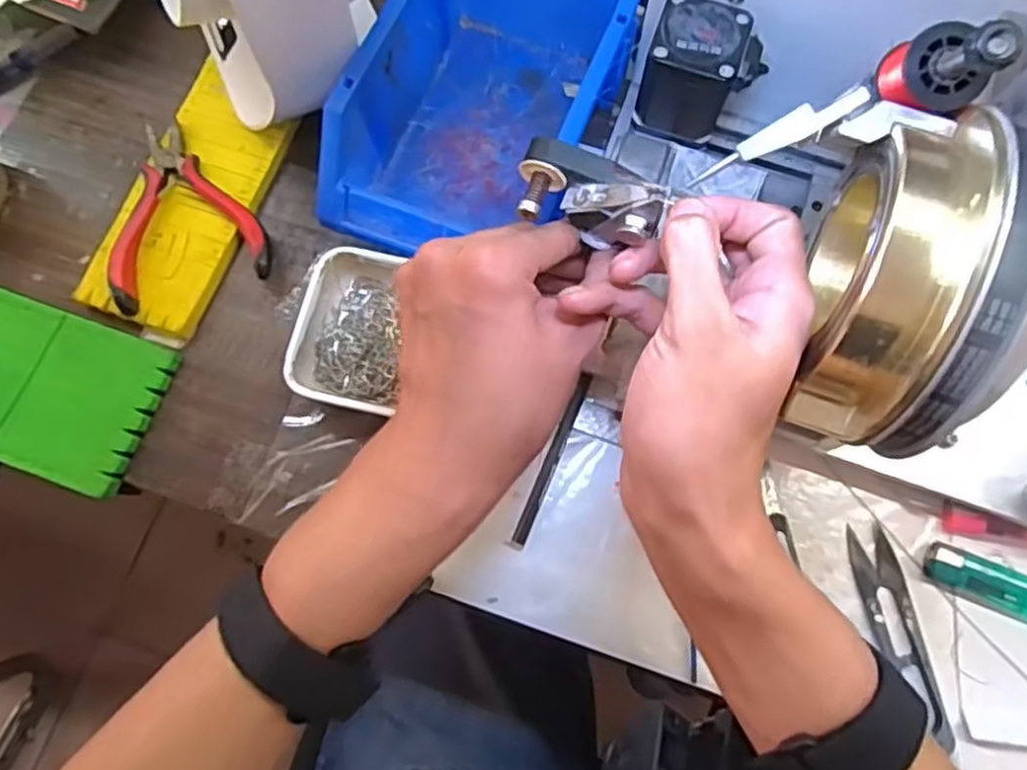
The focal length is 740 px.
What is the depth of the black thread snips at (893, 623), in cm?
35.9
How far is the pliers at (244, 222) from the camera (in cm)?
41.5
